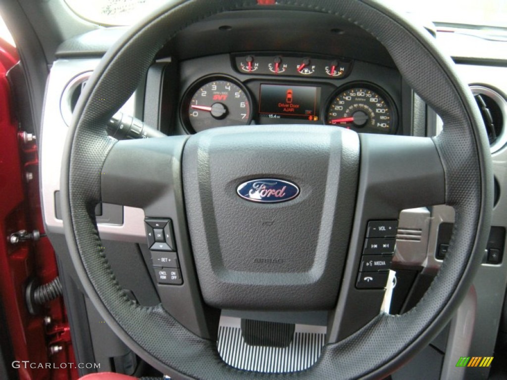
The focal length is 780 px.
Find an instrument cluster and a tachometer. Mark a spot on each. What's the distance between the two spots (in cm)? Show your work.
Instrument cluster: pixel (288, 96), depth ≈ 122.0 cm
Tachometer: pixel (216, 104), depth ≈ 121.8 cm
Gap across the image ≈ 11.3 cm
Depth gap = 122.0 - 121.8 = 0.2 cm
Total distance = √(gap across the image² + depth gap²) = √(11.3² + 0.2²) = 11.3 cm
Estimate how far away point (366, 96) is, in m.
1.204
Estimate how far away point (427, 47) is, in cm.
83.1
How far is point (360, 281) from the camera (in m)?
0.874
